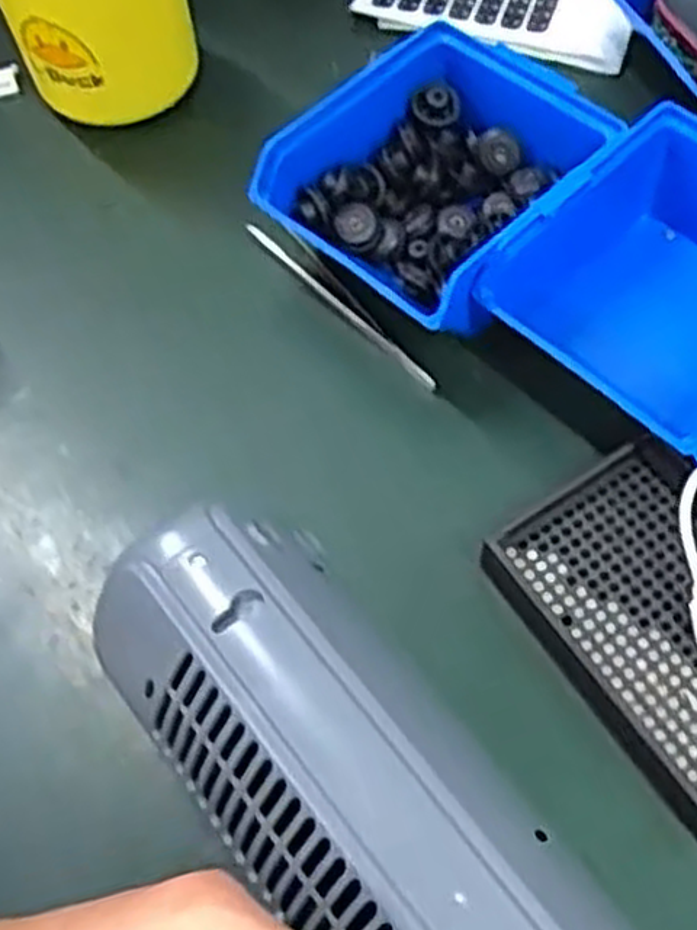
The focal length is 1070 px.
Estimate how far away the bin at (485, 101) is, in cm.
50.0
